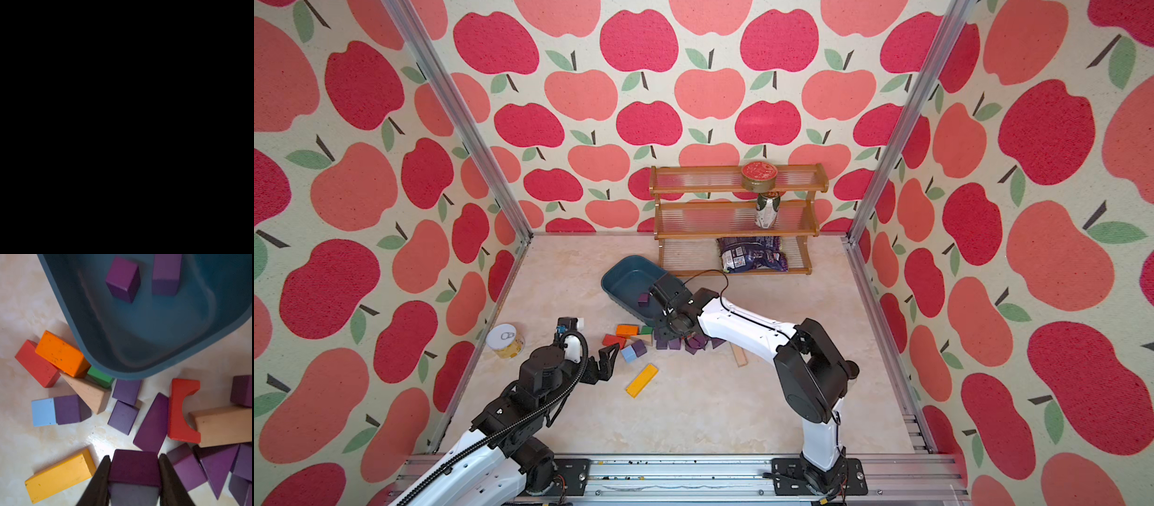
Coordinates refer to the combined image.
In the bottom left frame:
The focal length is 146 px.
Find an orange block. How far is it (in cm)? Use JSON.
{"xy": [61, 353], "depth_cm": 17.1}
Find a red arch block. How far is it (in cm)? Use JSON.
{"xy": [176, 410], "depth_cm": 14.6}
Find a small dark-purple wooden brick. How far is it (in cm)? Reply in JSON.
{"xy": [134, 468], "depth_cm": 8.1}
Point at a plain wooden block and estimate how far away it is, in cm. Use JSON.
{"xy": [228, 427], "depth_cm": 14.5}
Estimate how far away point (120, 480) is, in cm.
7.5
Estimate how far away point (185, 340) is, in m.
0.178
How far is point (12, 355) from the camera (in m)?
0.211
